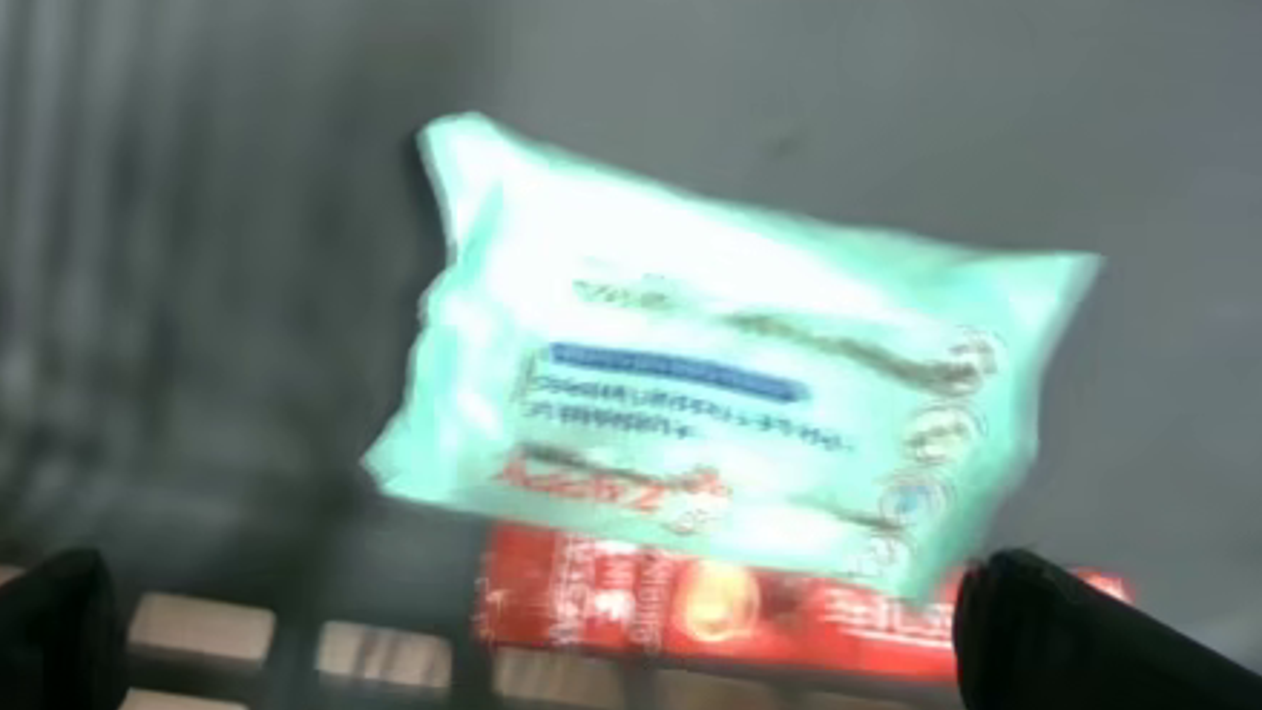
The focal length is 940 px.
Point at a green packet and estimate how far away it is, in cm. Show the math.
Position in the image: (725, 380)
Endpoints: (678, 549), (757, 207)
Size in pixels = √((757 - 678)² + (549 - 207)²) = 351 px
Physical size ≈ 7.0 cm
Depth = focal length × physical size / size in pixels = 940 × 7.0 / 351 = 18.7 cm
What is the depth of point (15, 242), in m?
0.178
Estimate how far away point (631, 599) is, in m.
0.200
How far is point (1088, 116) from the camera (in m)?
0.191
